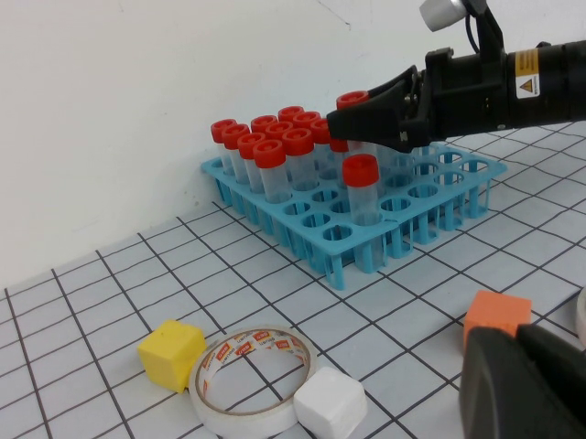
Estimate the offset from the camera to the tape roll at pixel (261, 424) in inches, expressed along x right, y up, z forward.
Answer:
(-0.8, -5.0, 14.0)
